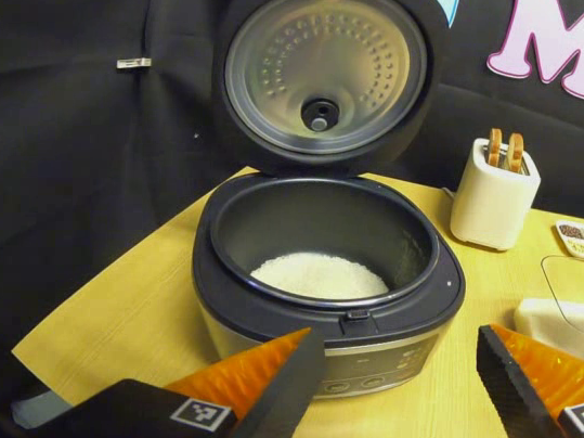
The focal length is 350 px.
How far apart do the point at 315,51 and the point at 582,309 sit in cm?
53.6

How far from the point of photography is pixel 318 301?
0.770ft

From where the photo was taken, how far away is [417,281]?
0.249 metres

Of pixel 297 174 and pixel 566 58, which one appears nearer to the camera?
pixel 297 174

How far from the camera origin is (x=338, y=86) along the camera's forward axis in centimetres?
33.9

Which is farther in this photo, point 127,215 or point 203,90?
point 127,215

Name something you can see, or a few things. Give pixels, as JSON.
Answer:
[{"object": "clear rice tray", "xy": [575, 316]}]

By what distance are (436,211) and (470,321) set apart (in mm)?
318

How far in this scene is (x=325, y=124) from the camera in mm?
356

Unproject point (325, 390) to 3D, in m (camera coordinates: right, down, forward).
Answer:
(0.016, 0.165, 0.261)

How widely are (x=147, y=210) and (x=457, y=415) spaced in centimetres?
98.3

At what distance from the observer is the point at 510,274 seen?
0.481 m

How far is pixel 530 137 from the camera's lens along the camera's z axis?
65.9 cm

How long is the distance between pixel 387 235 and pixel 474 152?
1.011 feet

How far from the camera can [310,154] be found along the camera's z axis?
1.280 feet

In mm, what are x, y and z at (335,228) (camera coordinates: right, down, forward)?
(51, 13, 412)

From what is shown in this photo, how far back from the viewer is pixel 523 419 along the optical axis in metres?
0.073

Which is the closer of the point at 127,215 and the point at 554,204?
the point at 554,204
